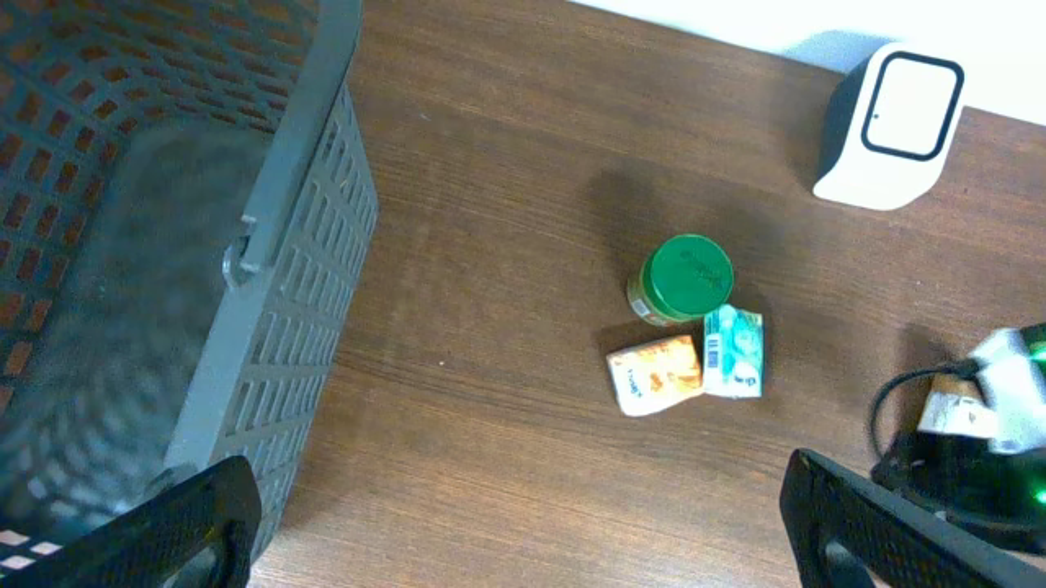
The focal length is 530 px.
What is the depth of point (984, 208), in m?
0.538
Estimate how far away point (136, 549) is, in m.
0.069
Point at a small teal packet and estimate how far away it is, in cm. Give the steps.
Location: (731, 325)
Opposite edges: (733, 307), (733, 397)
Size in pixels = 397 − 307 = 90 px
True size ≈ 7.7 cm
Depth = focal length × true size / size in pixels = 530 × 7.7 / 90 = 45.3 cm
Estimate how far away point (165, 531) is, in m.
0.074
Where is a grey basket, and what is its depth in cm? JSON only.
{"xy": [190, 201], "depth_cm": 48.4}
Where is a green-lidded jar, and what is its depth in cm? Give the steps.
Location: (680, 285)
Opposite edges: (652, 254), (709, 310)
Size in pixels = √((709 − 652)² + (310 − 254)²) = 80 px
True size ≈ 6.3 cm
Depth = focal length × true size / size in pixels = 530 × 6.3 / 80 = 41.7 cm
